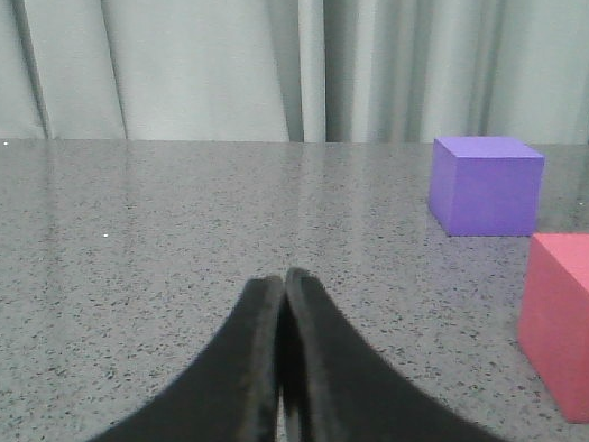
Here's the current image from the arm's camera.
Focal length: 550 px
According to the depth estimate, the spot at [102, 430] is 9 inches from the camera.
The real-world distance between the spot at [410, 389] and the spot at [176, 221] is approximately 15 inches.
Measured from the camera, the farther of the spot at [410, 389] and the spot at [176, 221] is the spot at [176, 221].
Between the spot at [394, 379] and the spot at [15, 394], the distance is 9 inches.
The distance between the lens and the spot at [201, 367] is 3 inches.
